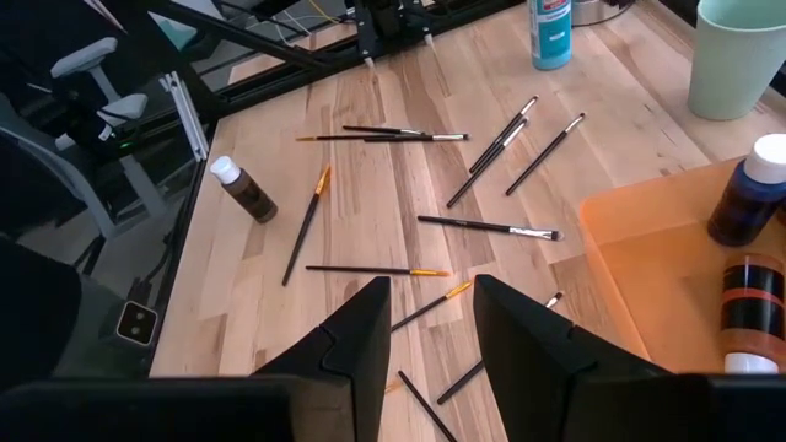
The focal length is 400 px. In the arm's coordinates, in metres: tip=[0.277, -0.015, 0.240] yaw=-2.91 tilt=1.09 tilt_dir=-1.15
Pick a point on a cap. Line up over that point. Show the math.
Cap: pixel (765, 161)
Spot straight below the gripper: below the image
Offset right in the image ~ 0.192 m
Offset up in the image ~ 0.146 m
Image right, in the arm's axes = (cos(yaw), sin(yaw)) = (cos(-2.91), sin(-2.91)) = (-0.973, -0.230)
Image up, in the arm's axes = (-sin(yaw), cos(yaw)) = (0.230, -0.973)
Move = offset right * image right + offset up * image up = 0.192 * (-0.973, -0.230) + 0.146 * (0.230, -0.973) = (-0.153, -0.186) m
New position = tip + move = (0.277, -0.015) + (-0.153, -0.186) = (0.124, -0.201) m
Length of the move = sqrt((-0.153)**2 + (-0.186)**2) = 0.241 m
Lined up before the move (within 0.02 m)? 0.241 >= 0.02, so no
